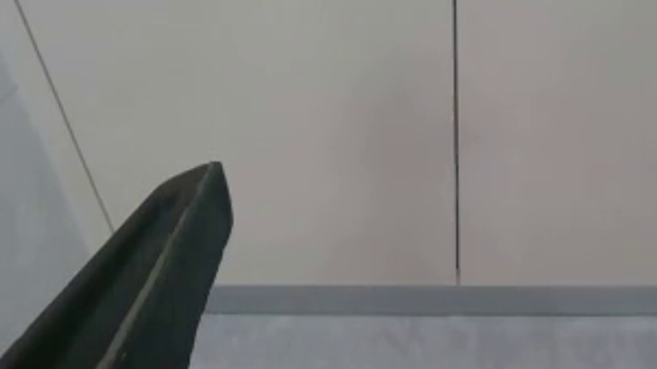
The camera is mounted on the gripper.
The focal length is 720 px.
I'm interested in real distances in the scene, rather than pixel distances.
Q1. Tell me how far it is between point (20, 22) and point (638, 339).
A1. 836 mm

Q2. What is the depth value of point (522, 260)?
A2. 875 mm

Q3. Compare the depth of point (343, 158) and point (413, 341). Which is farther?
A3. point (413, 341)

